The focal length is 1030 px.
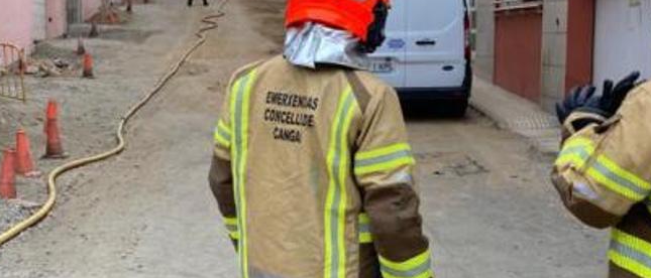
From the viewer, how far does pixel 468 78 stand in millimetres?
13148

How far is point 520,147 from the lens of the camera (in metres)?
11.5

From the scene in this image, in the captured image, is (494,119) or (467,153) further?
(494,119)

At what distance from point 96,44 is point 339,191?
19.1 meters

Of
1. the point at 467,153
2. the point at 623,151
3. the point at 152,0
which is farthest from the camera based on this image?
the point at 152,0

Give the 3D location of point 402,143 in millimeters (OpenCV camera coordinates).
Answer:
(209, 13, 2881)

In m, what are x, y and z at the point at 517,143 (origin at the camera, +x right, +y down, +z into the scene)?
(2.10, 0.05, 11.69)

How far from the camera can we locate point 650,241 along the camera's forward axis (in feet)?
8.94

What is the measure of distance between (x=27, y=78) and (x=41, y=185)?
301 inches

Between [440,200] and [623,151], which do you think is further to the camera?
[440,200]

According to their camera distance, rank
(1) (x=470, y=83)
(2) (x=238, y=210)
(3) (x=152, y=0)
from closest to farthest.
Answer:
(2) (x=238, y=210)
(1) (x=470, y=83)
(3) (x=152, y=0)

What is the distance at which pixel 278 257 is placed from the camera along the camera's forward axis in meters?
3.00

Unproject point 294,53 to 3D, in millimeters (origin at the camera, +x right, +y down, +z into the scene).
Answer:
(-92, -246, 2980)

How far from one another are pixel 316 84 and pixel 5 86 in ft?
39.0

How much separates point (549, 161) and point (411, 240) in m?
8.07

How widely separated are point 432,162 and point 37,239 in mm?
4742

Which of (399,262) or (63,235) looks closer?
(399,262)

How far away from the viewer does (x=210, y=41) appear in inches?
886

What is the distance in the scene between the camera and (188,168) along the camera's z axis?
9.81 meters

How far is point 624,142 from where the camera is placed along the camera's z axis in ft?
8.66

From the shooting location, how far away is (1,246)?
21.7ft

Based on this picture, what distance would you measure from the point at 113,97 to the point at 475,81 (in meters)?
5.94

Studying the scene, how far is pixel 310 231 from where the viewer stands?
9.64 ft
